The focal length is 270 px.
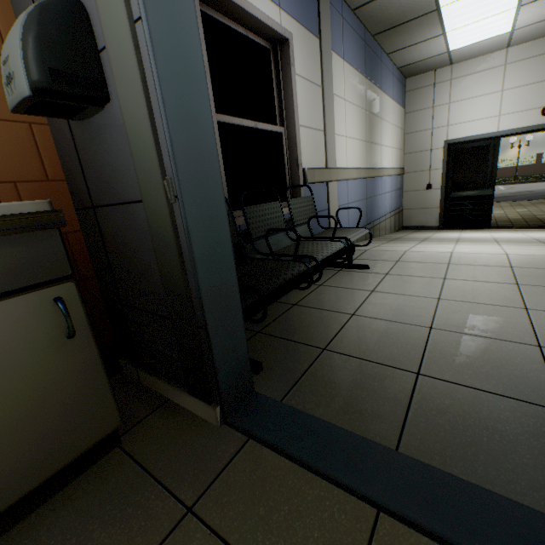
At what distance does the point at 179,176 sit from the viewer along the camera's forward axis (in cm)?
89

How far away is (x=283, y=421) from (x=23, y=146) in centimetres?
166

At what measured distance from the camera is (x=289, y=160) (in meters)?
3.12

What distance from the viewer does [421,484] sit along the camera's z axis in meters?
0.84

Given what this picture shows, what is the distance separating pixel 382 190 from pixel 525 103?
3578 millimetres

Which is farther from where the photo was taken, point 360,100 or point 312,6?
point 360,100

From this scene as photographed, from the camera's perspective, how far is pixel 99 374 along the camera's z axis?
101 cm

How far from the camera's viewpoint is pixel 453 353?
1.46 meters

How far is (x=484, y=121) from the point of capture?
6.40 metres

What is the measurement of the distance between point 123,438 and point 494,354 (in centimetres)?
183

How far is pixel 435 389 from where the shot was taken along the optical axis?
123 cm

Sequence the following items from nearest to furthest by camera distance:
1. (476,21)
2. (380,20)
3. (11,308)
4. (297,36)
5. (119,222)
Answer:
1. (11,308)
2. (119,222)
3. (297,36)
4. (380,20)
5. (476,21)

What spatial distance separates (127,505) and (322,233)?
241 centimetres

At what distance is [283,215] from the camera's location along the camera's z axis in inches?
100

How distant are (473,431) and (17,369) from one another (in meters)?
1.56

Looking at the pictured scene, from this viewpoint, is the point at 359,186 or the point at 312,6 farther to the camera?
the point at 359,186

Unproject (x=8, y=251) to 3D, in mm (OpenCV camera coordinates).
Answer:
(-753, -59, 776)

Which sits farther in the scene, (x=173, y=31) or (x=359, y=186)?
(x=359, y=186)

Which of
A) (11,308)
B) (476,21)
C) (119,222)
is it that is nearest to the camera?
(11,308)

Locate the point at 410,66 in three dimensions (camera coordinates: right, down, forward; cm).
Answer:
(316, -470, 623)

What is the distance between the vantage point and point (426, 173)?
7.36 metres

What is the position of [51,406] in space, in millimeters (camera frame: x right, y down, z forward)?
(-729, 443, 899)

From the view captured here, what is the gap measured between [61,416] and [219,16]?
9.58 feet
